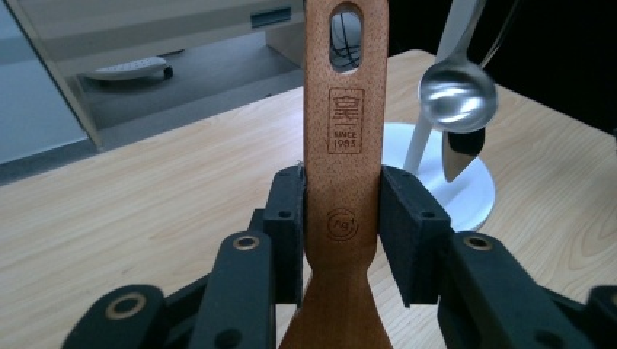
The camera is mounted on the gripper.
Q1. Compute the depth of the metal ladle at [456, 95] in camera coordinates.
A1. That's 26 centimeters.

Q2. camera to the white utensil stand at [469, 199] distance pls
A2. Approximately 38 centimeters.

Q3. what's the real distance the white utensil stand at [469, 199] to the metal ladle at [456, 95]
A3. 17 centimeters

